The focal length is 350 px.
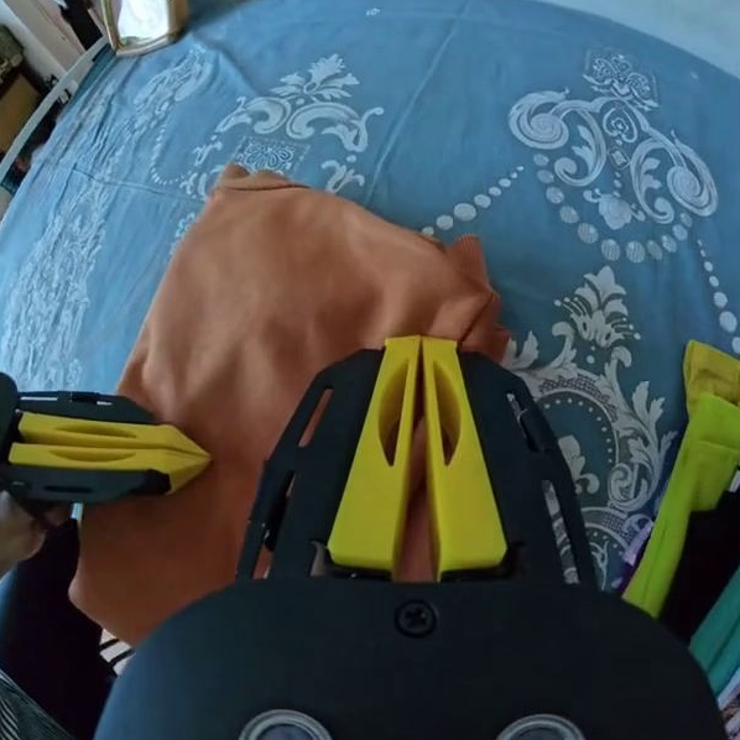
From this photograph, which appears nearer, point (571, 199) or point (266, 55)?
point (571, 199)

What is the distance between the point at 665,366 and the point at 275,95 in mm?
708

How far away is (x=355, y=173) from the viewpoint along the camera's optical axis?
41.1cm

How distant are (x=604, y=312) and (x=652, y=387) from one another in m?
0.09

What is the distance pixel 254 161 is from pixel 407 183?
256 mm

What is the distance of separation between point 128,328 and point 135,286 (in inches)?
2.77

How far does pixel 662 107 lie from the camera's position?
1.016ft

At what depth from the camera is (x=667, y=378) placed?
0.27m

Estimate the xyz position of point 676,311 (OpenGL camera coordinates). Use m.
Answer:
(0.330, 0.061, -0.279)

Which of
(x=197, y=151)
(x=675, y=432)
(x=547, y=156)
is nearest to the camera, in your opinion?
(x=675, y=432)

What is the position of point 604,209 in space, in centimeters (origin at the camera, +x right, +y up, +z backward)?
(26.9, 18.7, -31.7)

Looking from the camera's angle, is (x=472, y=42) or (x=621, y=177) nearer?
(x=621, y=177)

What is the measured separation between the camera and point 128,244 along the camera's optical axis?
511mm

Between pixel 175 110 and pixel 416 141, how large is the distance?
588 mm

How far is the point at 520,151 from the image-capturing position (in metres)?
0.36

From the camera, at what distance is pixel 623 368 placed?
0.944 ft

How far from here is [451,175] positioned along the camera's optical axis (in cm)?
37.5

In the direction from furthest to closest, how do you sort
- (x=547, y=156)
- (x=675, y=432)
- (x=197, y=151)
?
(x=197, y=151) → (x=547, y=156) → (x=675, y=432)

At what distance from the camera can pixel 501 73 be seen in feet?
1.25

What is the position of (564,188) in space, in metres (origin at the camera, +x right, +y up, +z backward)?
(0.227, 0.215, -0.334)

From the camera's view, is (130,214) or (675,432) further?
(130,214)

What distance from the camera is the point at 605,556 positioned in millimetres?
260

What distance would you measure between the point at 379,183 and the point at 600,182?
0.28 meters
